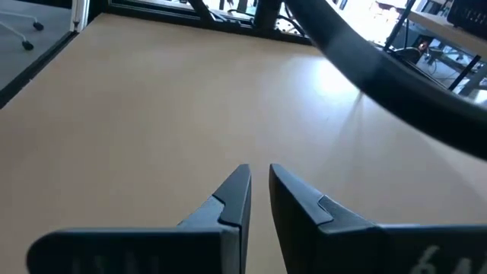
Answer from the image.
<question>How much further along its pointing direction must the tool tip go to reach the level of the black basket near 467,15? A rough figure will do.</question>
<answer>Still 0.28 meters.</answer>
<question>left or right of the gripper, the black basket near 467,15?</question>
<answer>That's right.</answer>
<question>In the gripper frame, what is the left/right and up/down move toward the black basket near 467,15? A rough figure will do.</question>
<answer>Move the gripper 0.29 meters to the right and 0.09 meters up.</answer>
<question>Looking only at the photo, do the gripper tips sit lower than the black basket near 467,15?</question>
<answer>Yes.</answer>
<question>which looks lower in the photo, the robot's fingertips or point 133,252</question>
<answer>In the photo, point 133,252 appears lower than the robot's fingertips.</answer>
